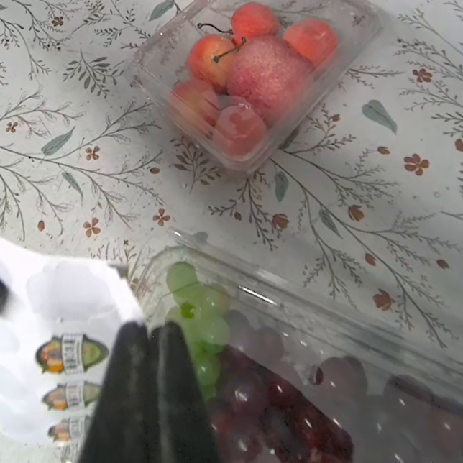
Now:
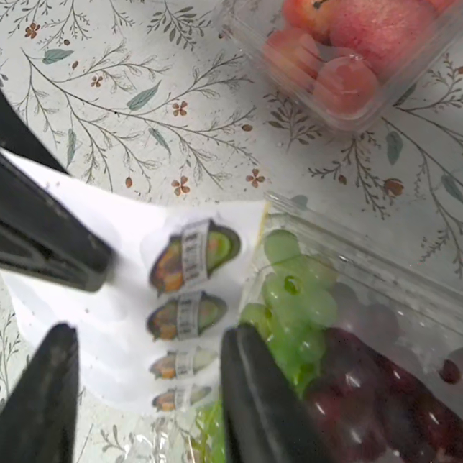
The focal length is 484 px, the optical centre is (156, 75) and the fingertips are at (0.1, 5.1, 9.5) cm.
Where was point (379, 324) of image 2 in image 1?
[267, 345]
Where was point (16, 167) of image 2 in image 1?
out of view
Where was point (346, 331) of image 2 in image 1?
[238, 351]
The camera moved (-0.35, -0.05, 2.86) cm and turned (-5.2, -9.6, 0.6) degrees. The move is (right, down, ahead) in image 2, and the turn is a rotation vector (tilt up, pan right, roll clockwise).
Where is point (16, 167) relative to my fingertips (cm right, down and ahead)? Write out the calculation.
In image 1: out of view, so can't triangulate
Depth ~ 9.4 cm
Right of the camera = (x - centre x) * depth / focal length = (16 - 156) * 9.4 / 484 = -2.7 cm
Down from the camera = (y - centre y) * depth / focal length = (167 - 75) * 9.4 / 484 = 1.8 cm
Offset = (right, down, depth) - fingertips = (-2.7, 1.8, 9.4) - (0.1, 5.1, 9.5) = (-2.8, -3.3, -0.1) cm
Between the fingers? no
